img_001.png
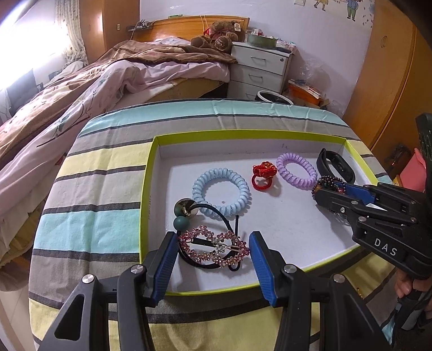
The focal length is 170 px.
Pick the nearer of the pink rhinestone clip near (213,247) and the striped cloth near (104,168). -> pink rhinestone clip
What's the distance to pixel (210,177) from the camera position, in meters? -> 0.174
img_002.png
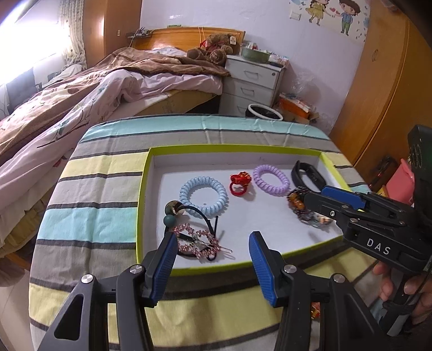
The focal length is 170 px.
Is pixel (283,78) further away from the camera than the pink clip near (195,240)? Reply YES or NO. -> YES
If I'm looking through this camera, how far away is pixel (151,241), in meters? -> 0.150
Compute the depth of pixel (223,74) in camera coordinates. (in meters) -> 1.085
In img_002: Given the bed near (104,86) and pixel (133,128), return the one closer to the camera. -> pixel (133,128)
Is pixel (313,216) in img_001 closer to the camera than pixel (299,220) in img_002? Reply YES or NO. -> YES
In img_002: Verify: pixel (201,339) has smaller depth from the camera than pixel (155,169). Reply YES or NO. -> YES
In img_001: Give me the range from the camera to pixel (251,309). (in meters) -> 0.099
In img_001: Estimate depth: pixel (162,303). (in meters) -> 0.096
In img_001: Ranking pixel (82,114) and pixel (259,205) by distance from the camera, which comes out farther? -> pixel (82,114)
